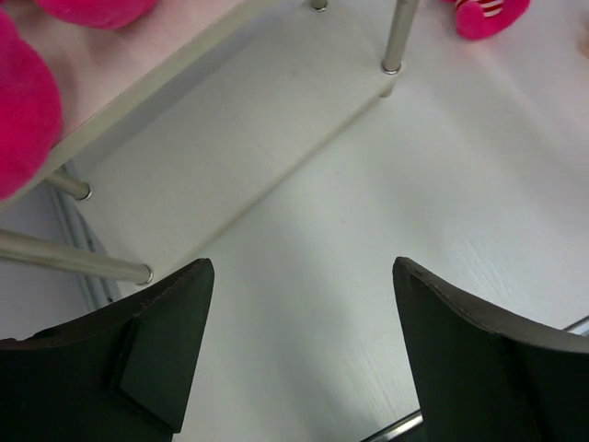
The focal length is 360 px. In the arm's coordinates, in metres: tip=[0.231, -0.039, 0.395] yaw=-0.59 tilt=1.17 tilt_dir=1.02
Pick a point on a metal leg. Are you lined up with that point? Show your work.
Metal leg: at (19, 248)
Where the gripper would land, going straight down: (329, 313)
Error right in the image ≈ -0.228 m
Error up in the image ≈ 0.034 m
Image right, in the arm's axes = (cos(yaw), sin(yaw)) = (cos(-0.59), sin(-0.59)) = (0.831, -0.556)
Image up, in the arm's axes = (-sin(yaw), cos(yaw)) = (0.556, 0.831)
Move = error right × image right + error up × image up = -0.228 × (0.831, -0.556) + 0.034 × (0.556, 0.831) = (-0.171, 0.155) m
Goal = tip + move = (0.231, -0.039) + (-0.171, 0.155) = (0.060, 0.116) m
Distance to move = √((-0.171)² + 0.155²) = 0.231 m
Lined up (within 0.02 m)? 0.231 ≥ 0.02, so no
